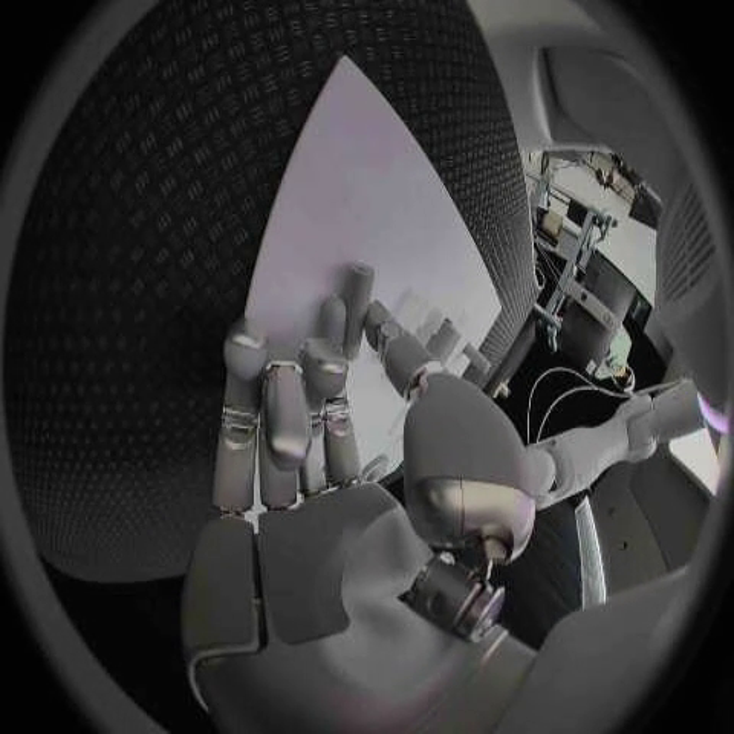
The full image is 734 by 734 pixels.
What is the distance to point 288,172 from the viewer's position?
0.231 ft

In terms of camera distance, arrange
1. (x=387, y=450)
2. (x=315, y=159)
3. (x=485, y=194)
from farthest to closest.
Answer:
(x=387, y=450), (x=485, y=194), (x=315, y=159)

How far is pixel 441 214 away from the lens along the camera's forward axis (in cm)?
13.2

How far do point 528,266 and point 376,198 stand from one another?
417 mm

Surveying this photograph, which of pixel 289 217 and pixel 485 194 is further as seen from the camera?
pixel 485 194

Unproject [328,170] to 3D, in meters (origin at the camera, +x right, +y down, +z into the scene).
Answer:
(-0.016, -0.074, 0.079)

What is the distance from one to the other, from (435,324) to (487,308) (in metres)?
0.144

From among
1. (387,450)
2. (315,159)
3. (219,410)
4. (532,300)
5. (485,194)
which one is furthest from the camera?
(532,300)

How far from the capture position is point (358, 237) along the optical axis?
108mm

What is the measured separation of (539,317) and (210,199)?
150.6 cm

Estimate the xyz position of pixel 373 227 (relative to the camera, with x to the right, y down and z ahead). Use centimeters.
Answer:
(0.7, -6.5, 11.0)

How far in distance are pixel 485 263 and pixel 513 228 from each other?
0.075m

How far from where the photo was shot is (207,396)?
0.348ft

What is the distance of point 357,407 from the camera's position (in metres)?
0.203

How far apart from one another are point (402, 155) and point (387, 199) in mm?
24

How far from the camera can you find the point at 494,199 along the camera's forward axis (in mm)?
158

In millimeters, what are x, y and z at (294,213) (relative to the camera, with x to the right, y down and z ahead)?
(-31, -57, 83)

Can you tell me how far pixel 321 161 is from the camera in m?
0.075

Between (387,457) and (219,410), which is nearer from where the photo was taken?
(219,410)

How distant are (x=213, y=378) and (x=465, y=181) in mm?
213

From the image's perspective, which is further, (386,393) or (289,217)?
(386,393)

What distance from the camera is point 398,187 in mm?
103

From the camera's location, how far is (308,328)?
122 mm
